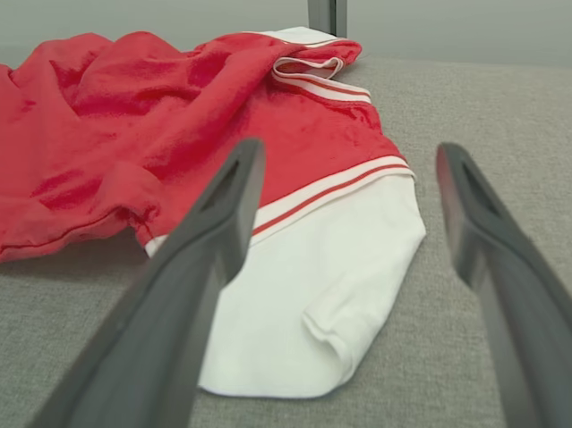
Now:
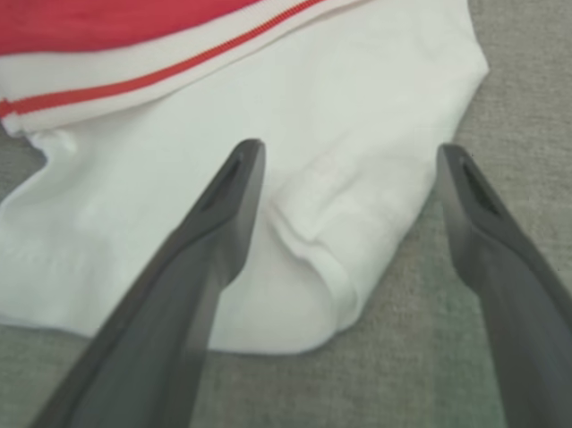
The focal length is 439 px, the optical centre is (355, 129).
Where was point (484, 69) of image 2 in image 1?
[424, 232]
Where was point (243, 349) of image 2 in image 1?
[287, 396]
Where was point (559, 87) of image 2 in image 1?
hidden
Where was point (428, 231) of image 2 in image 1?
[392, 331]
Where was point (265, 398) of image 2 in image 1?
[303, 426]
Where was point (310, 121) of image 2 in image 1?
[323, 267]
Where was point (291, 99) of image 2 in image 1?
[311, 254]
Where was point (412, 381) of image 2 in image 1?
[384, 415]
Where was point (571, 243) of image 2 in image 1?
[475, 335]
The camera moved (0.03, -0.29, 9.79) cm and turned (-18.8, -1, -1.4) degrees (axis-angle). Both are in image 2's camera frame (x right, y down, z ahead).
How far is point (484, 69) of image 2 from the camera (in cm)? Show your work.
Same point in image 1: (424, 232)
Lens distortion: small
Without the rotation = (424, 232) rotated by (18.8, 1, 1.4) degrees = (430, 88)
Disparity in x = 430 - 484 = -54 px
Pixels from centre = 430 - 355 = 75 px
Depth = (focal length * move right - pixels from centre * move ahead) / disparity = (439 * 0.03 - 75 * 9.79) / (-54) = (13.17 - 734.25) / (-54) = -721.08 / (-54) = 13.4 cm
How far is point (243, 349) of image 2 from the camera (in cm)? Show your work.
Same point in image 1: (287, 396)
Lens distortion: small
Without the rotation = (287, 396) rotated by (18.8, 1, 1.4) degrees = (299, 225)
Disparity in y = 225 - 349 = -124 px
Pixels from centre = 225 - 129 = 96 px
Depth = (focal length * move down - pixels from centre * move ahead) / disparity = (439 * (-0.29) - 96 * 9.79) / (-124) = (-127.31 - 939.84) / (-124) = -1067.15 / (-124) = 8.6 cm
